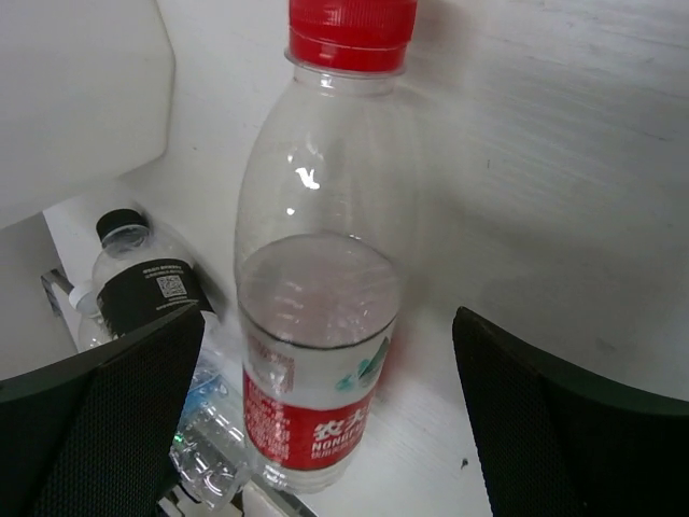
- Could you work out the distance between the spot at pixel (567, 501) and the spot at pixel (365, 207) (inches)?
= 4.7
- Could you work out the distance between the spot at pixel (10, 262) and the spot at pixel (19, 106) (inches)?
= 20.4
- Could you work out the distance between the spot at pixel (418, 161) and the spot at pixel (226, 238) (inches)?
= 5.5
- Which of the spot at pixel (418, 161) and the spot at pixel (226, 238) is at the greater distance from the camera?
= spot at pixel (226, 238)
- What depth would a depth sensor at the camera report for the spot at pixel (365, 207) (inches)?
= 6.6
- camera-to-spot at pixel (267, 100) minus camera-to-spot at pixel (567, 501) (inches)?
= 3.9
